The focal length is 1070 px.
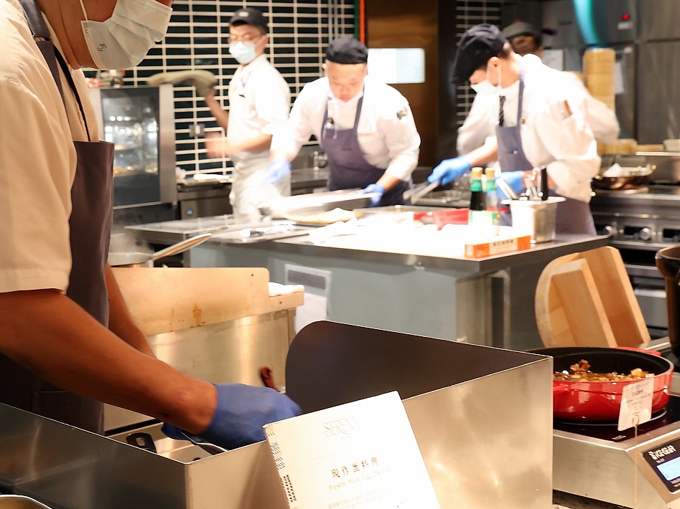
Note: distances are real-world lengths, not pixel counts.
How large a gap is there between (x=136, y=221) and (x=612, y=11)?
469cm

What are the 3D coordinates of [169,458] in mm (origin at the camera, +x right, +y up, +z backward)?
(-164, -196, -1012)

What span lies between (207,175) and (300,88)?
4.02ft

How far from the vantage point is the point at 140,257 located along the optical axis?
2692 mm

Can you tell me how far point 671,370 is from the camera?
172 centimetres

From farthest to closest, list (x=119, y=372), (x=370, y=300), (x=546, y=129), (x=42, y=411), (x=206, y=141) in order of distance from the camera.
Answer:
(x=206, y=141) > (x=546, y=129) > (x=370, y=300) > (x=42, y=411) > (x=119, y=372)

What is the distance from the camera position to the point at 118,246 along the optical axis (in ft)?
14.8

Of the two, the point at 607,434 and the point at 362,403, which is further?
the point at 607,434

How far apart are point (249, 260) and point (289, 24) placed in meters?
3.90

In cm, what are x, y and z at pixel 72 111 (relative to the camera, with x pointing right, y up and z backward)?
(-38, 20, -150)

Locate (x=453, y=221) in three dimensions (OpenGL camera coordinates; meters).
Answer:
(0.49, 0.14, -4.71)

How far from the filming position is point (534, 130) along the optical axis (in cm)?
527

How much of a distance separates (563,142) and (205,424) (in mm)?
4105

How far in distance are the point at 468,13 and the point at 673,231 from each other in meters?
4.58

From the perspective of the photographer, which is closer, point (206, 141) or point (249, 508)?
point (249, 508)

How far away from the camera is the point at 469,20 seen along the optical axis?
9.40 meters

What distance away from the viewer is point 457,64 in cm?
535

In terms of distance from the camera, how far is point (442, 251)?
13.4 ft

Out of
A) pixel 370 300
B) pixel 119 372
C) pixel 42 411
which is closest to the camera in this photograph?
pixel 119 372

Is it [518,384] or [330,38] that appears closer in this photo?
[518,384]

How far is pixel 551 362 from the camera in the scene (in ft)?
4.50

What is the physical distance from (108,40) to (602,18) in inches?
313

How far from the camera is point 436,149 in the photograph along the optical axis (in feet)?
30.6
